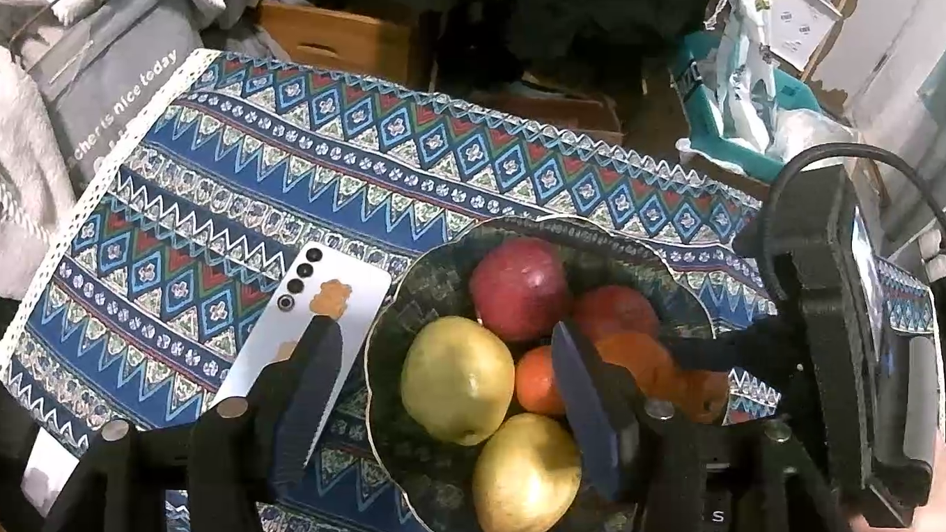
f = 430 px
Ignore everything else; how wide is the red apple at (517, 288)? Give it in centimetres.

6.0 centimetres

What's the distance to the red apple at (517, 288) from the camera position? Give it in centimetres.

25.3 centimetres

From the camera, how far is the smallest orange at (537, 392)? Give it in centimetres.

23.4 centimetres

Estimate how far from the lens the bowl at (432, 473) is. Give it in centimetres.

23.4 centimetres

